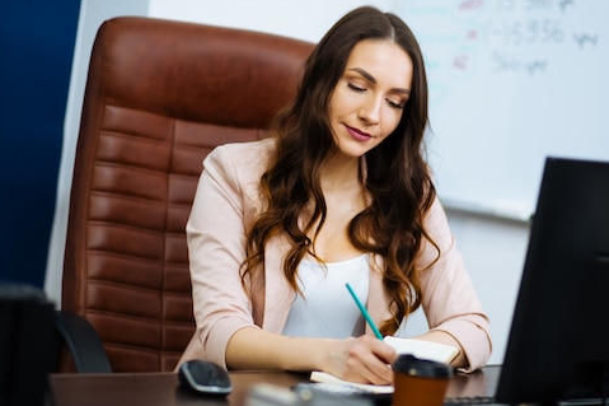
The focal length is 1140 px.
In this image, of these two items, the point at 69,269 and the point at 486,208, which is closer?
the point at 69,269

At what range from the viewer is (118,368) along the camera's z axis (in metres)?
2.25

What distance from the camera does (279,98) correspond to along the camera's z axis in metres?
2.34

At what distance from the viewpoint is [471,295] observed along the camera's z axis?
2.09 meters

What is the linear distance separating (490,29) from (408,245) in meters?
1.18

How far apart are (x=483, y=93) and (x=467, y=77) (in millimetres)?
87

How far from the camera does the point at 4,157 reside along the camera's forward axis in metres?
3.06

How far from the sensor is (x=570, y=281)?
1340 millimetres

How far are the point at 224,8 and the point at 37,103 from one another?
1.86 ft

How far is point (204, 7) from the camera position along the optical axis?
3.05 metres

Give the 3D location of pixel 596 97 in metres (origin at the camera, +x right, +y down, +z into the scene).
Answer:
(0.73, -0.26, 2.80)

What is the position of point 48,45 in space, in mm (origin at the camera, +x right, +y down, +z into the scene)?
(-689, -425, 3091)

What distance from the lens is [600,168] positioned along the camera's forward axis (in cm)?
134

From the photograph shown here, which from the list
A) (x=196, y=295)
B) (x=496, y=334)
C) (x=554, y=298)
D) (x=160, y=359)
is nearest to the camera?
(x=554, y=298)

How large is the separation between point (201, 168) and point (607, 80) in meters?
1.08

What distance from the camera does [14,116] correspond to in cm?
305

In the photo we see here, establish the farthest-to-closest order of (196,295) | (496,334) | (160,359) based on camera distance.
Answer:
1. (496,334)
2. (160,359)
3. (196,295)

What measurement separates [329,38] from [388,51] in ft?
0.38

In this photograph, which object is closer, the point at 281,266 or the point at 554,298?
the point at 554,298

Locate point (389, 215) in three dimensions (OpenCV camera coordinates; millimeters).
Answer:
(161, 24, 2140)

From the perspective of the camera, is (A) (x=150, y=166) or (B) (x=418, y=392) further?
(A) (x=150, y=166)

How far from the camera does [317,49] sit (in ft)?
6.97

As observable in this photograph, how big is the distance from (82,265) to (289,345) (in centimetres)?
63
